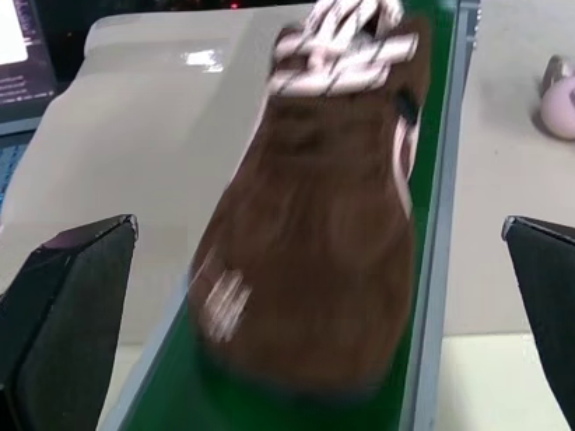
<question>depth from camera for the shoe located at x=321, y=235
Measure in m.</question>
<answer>approx. 0.150m</answer>
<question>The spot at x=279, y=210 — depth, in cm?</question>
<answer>approx. 15.7cm</answer>
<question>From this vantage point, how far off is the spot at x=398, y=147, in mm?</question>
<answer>approx. 167mm</answer>
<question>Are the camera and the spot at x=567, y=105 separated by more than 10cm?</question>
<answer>yes</answer>
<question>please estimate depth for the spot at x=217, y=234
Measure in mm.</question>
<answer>approx. 164mm</answer>
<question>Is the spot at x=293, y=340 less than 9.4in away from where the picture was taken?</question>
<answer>yes</answer>
